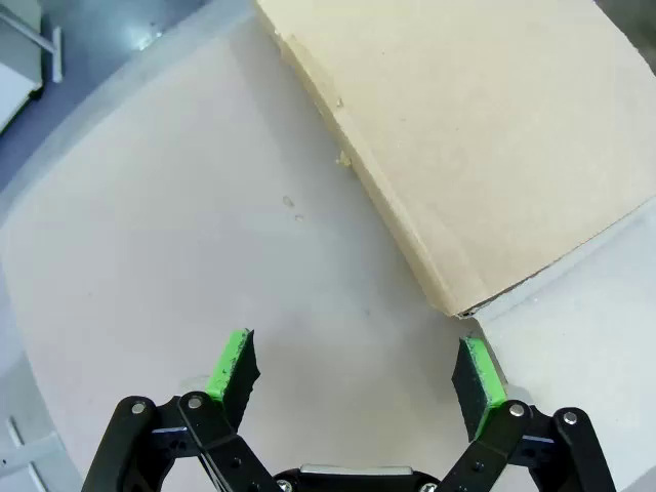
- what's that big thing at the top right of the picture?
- it's a tan cardboard box, or a piece of one.
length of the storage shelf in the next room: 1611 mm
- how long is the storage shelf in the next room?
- 1611 mm
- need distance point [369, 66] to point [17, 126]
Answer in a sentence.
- The vector from point [369, 66] to point [17, 126] has a length of 2.052 meters.
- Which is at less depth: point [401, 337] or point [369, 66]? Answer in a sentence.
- In the depth comparison of point [401, 337] and point [369, 66], the closer one is point [369, 66].
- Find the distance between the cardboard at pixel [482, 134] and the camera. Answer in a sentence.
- Along the camera's viewing axis, the cardboard at pixel [482, 134] is 0.129 meters out.
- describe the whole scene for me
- a black gripper with green on its fingertips is open over a pale, smooth surface. a tan cardboard piece with a worn edge sits on the surface, and a grey-blue floor shows past the edge.
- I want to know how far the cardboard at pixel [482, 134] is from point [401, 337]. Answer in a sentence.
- Going straight from the cardboard at pixel [482, 134] to point [401, 337] covers 0.142 meters.
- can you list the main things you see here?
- cardboard box, pale tabletop, black and green gripper, floor
